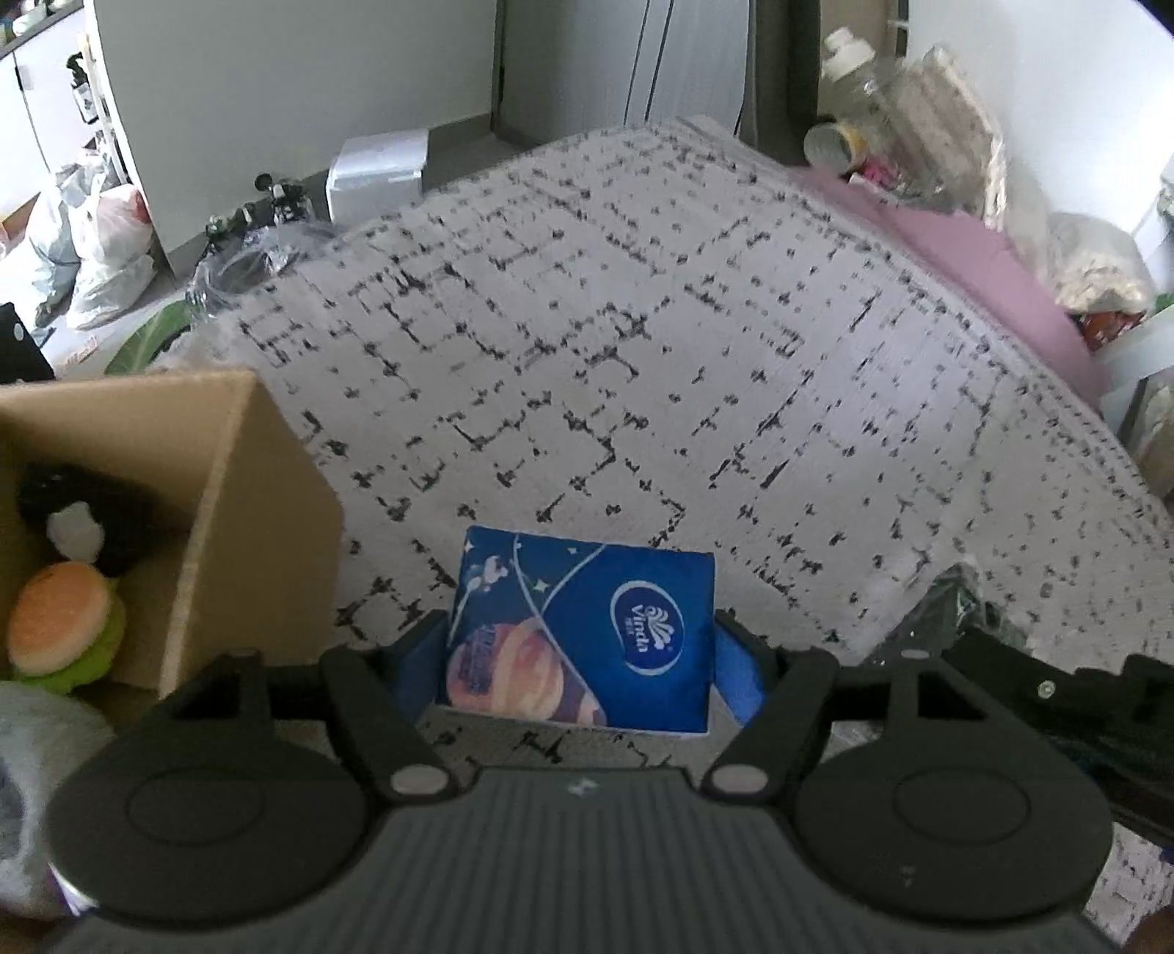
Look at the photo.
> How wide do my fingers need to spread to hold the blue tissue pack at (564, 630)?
My estimate is 4.5 cm.
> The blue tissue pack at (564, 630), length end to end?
Estimated 6.5 cm.
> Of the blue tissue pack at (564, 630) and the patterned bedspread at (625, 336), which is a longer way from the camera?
The patterned bedspread lies farther out.
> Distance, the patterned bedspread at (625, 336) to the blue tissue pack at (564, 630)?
Around 17.2 cm, point to point.
